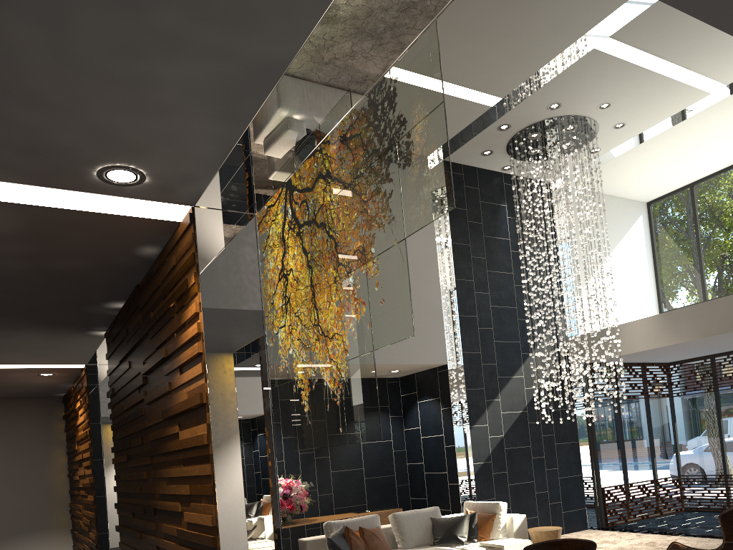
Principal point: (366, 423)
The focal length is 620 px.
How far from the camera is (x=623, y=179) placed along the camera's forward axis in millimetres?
10724

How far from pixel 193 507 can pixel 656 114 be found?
28.8ft

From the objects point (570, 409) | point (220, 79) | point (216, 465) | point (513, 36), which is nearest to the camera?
point (220, 79)

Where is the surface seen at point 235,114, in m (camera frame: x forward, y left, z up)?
(2.16, 0.46, 1.08)

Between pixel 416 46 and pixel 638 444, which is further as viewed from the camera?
pixel 638 444

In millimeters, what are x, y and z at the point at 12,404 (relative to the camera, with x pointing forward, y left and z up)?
(8658, 4965, 258)

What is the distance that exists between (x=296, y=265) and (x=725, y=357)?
9.08 metres

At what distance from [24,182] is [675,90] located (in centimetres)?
844

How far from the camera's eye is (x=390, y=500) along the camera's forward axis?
9908 mm

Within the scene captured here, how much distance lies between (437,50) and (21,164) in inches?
83.2

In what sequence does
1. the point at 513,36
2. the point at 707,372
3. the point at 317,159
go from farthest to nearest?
1. the point at 707,372
2. the point at 513,36
3. the point at 317,159

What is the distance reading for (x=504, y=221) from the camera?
994 centimetres

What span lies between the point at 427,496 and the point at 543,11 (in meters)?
6.39

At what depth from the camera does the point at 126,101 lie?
6.65ft

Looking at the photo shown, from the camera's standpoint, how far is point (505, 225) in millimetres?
9941

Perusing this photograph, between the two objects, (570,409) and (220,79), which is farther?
(570,409)

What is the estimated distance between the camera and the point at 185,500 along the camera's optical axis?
324 cm

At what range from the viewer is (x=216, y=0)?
5.33ft

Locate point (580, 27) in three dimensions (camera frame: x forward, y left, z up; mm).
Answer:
(6635, -2305, 4253)

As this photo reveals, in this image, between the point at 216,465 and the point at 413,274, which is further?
the point at 413,274

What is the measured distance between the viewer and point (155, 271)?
351 cm

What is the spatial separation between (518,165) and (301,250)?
17.9 ft

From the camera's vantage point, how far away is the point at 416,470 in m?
9.90
